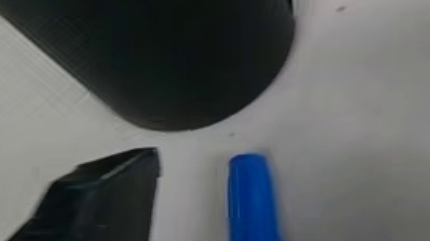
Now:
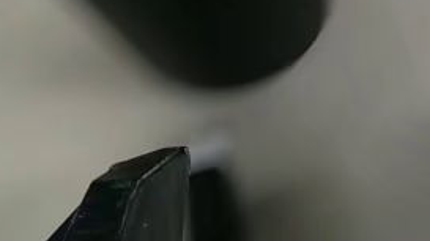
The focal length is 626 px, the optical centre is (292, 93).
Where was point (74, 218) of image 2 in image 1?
on the gripper
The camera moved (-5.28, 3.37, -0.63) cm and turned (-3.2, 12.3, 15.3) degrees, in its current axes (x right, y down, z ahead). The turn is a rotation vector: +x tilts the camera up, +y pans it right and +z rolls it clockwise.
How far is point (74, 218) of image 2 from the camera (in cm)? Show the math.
In image 1: it moves with the camera, so can't triangulate
Estimated depth ~ 7.2 cm
